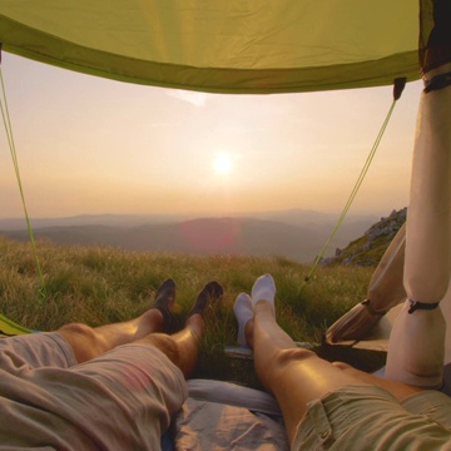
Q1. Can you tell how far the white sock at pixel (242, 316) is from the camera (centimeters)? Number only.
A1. 167.2

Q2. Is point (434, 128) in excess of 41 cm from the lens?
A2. Yes.

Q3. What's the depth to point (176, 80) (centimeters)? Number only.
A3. 174.2

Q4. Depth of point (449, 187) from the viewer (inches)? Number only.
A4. 38.7

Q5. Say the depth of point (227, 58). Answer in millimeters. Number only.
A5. 1658

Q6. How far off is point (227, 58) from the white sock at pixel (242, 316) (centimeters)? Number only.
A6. 97.0

